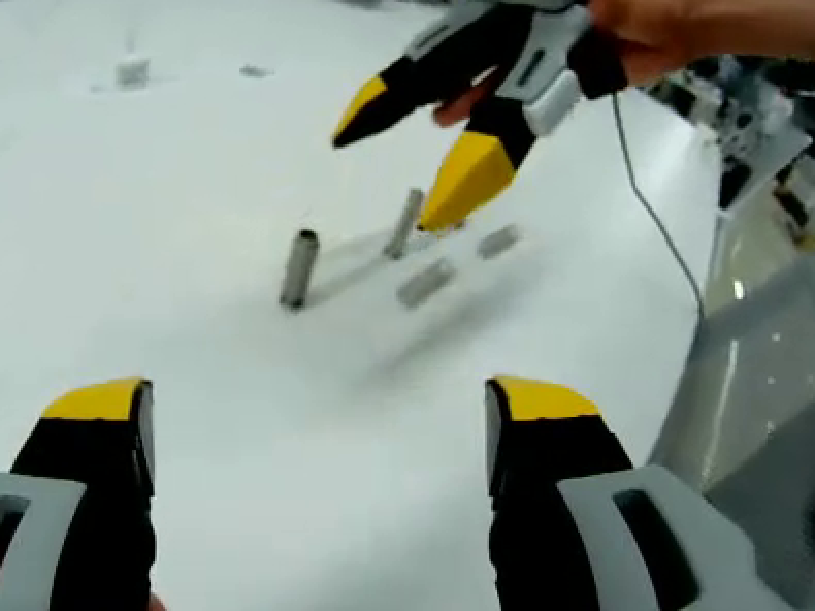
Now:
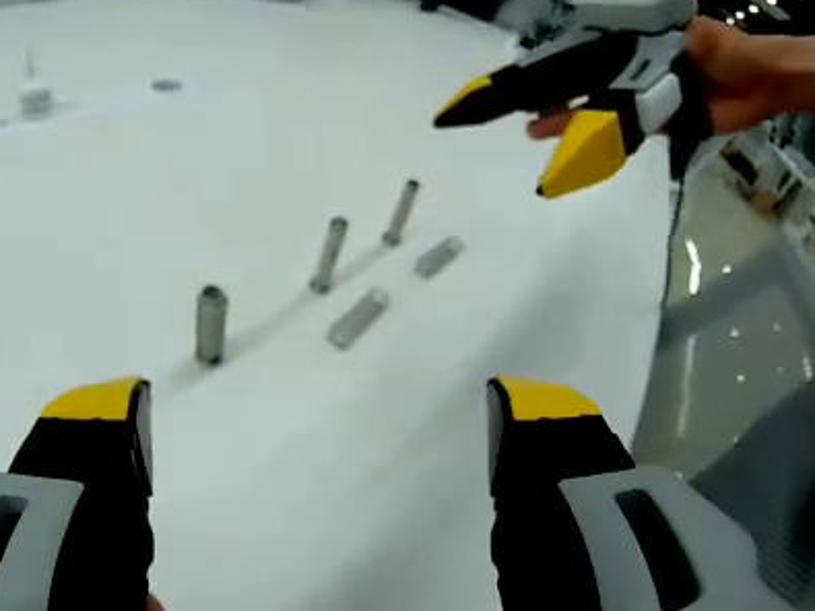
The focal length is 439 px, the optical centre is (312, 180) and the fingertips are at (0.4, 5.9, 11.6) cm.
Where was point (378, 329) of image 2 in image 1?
[443, 298]
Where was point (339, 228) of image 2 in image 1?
[416, 198]
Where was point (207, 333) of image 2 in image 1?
[295, 276]
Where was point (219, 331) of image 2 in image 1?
[306, 276]
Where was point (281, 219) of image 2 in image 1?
[361, 192]
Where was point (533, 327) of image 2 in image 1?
[580, 313]
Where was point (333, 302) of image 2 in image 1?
[405, 266]
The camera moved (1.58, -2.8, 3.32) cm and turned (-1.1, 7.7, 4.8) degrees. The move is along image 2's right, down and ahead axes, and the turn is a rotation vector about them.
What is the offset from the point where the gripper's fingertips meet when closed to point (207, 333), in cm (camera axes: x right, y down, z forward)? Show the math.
Match in image 1: (295, 276)
Lens distortion: too large to triangulate
Depth by eye ≈ 21.0 cm
Right of the camera ≈ -5.4 cm
Down from the camera ≈ 7.8 cm
Offset = (right, down, depth) − fingertips = (-5.4, 7.8, 21.0) − (0.4, 5.9, 11.6) = (-5.8, 1.9, 9.4) cm
Between the fingers? no
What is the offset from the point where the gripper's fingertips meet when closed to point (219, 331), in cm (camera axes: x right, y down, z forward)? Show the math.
Match in image 1: (306, 276)
Lens distortion: too large to triangulate
Depth by eye ≈ 21.2 cm
Right of the camera ≈ -4.8 cm
Down from the camera ≈ 7.8 cm
Offset = (right, down, depth) − fingertips = (-4.8, 7.8, 21.2) − (0.4, 5.9, 11.6) = (-5.2, 1.9, 9.6) cm
Between the fingers? no
